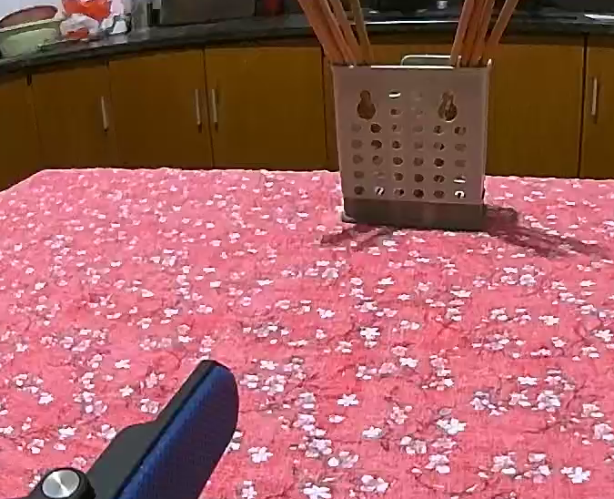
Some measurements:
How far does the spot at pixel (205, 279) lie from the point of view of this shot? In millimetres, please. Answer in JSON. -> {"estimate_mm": 437}
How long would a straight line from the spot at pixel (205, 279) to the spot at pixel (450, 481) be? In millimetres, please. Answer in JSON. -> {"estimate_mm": 262}
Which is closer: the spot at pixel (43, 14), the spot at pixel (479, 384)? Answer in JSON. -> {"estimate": "spot at pixel (479, 384)"}
